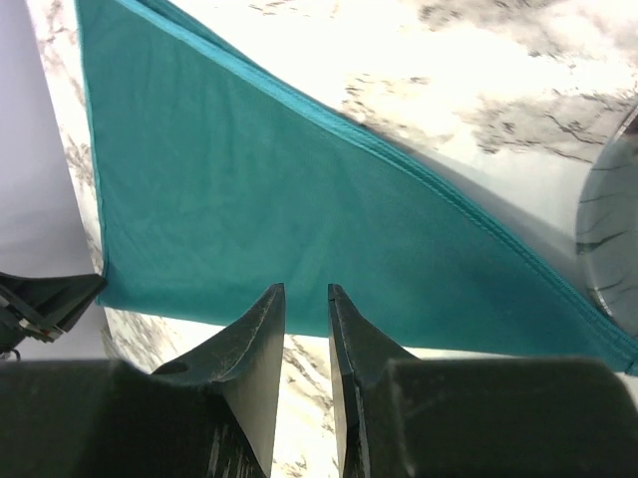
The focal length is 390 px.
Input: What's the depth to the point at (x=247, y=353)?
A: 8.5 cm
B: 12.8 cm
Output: A
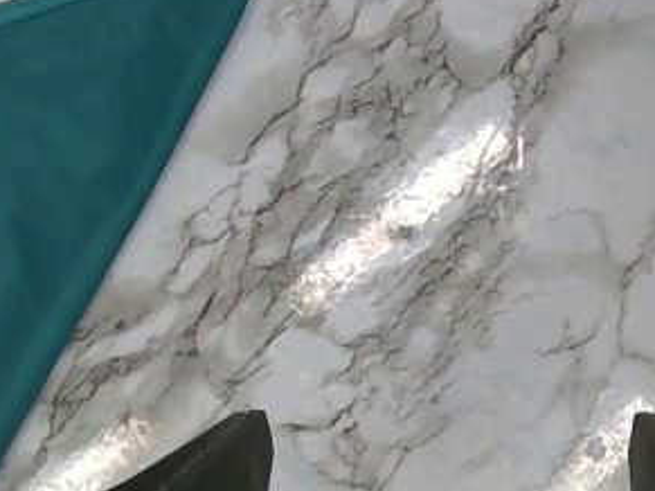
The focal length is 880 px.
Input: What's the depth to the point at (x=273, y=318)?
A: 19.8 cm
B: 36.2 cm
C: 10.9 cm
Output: B
